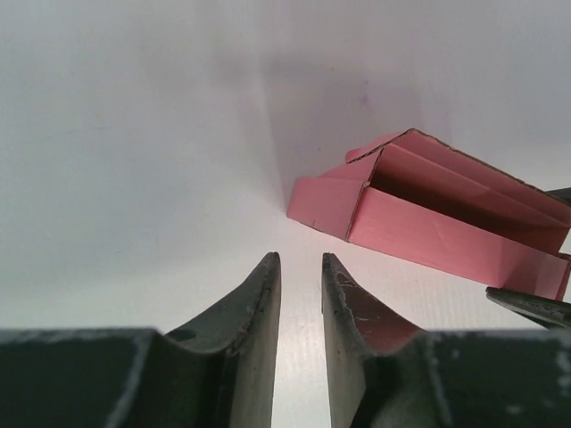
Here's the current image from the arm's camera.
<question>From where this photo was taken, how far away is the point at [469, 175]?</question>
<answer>About 15.1 cm.</answer>
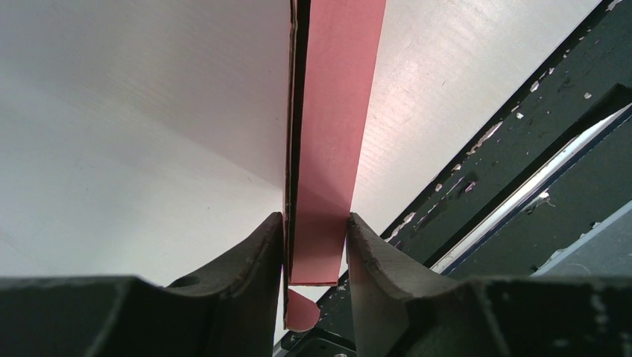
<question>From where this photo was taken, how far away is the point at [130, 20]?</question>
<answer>About 16.6 cm.</answer>
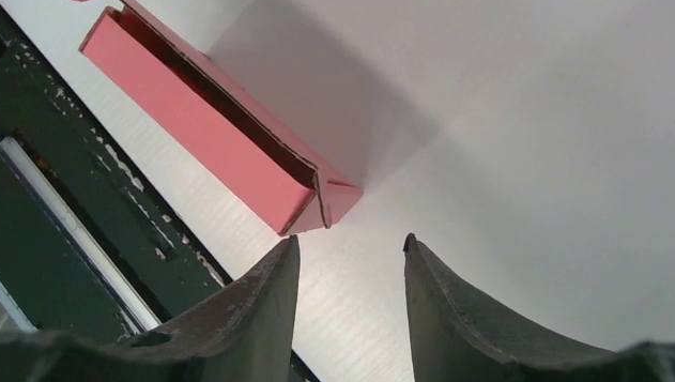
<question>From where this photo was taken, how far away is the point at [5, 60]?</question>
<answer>About 31.6 cm.</answer>
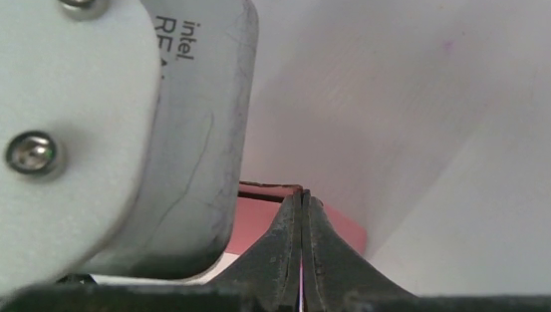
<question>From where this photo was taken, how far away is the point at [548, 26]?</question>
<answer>About 23.5 cm.</answer>
